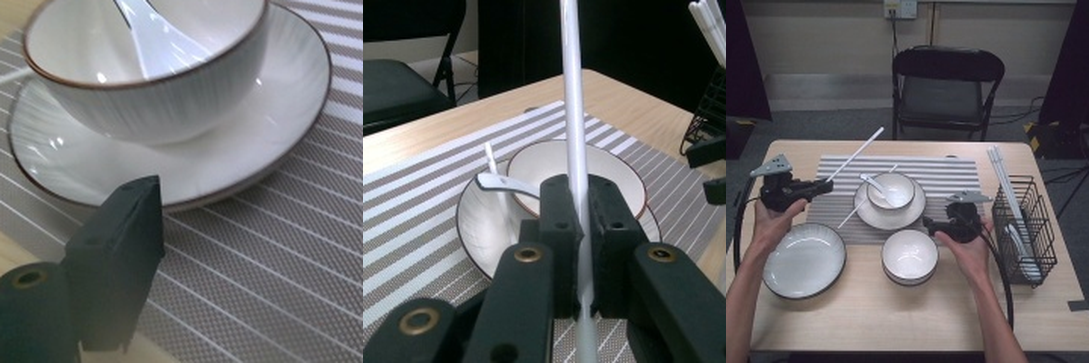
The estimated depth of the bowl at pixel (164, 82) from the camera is 13.9 centimeters.
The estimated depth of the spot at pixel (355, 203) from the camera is 16.8 centimeters.
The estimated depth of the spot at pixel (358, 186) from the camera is 17.3 centimeters.
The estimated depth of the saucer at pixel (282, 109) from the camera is 20.3 centimeters.
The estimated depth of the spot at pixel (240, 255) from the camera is 16.9 centimeters.
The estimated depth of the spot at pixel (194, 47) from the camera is 20.2 centimeters.
